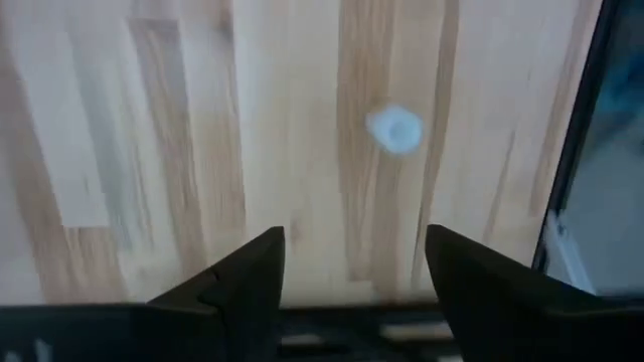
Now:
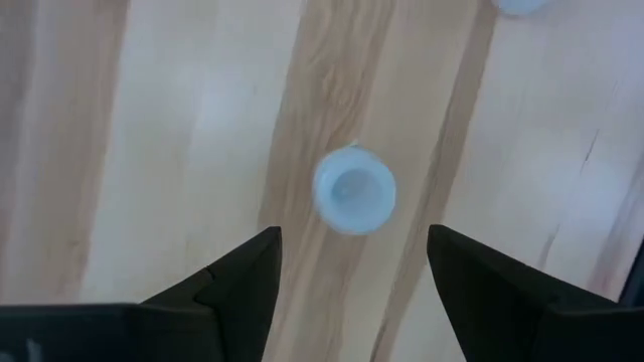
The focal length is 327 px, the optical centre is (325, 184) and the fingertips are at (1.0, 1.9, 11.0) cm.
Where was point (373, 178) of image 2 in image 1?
[407, 124]
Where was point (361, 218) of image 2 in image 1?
[405, 146]
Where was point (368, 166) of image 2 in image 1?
[404, 119]
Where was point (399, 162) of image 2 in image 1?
[415, 106]
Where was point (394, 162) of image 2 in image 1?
[412, 106]
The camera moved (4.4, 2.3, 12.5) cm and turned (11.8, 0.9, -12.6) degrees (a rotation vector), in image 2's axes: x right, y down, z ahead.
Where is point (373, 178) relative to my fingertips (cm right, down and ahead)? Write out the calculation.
Match in image 1: (407, 124)
Lens distortion: small
With the camera's turn undone = (407, 124) rotated by (-11.8, -0.9, 12.6) degrees = (404, 210)
Parallax in y = 210 - 178 = 32 px
Pixels from centre = 210 - 184 = 26 px
Depth = (focal length * move down - pixels from centre * move ahead) / parallax = (327 * 2.3 - 26 * 12.5) / 32 = (752.1 - 325) / 32 = 427.1 / 32 = 13.3 cm
Right of the camera = (x - centre x) * depth / focal length = (373 - 325) * 13.3 / 327 = 2.0 cm
Down from the camera = (y - centre y) * depth / focal length = (178 - 184) * 13.3 / 327 = -0.2 cm
From the fingertips = (right, down, depth) - fingertips = (2.0, -0.2, 13.3) - (1.0, 1.9, 11.0) = (1.0, -2.1, 2.3) cm
Would closing now pinch that exact spot? no
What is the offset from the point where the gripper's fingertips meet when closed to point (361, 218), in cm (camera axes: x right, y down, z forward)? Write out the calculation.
Match in image 1: (405, 146)
Lens distortion: small
With the camera's turn undone = (405, 146) rotated by (-11.8, -0.9, 12.6) degrees = (399, 231)
Parallax in x = 399 - 361 = 38 px
Pixels from centre = 399 - 325 = 74 px
Depth = (focal length * move right - pixels from centre * move ahead) / parallax = (327 * 4.4 - 74 * 12.5) / 38 = (1438.8 - 925) / 38 = 513.8 / 38 = 13.5 cm
Right of the camera = (x - centre x) * depth / focal length = (361 - 325) * 13.5 / 327 = 1.5 cm
Down from the camera = (y - centre y) * depth / focal length = (218 - 184) * 13.5 / 327 = 1.4 cm
From the fingertips = (right, down, depth) - fingertips = (1.5, 1.4, 13.5) - (1.0, 1.9, 11.0) = (0.5, -0.5, 2.5) cm
Would closing now pinch that exact spot? no
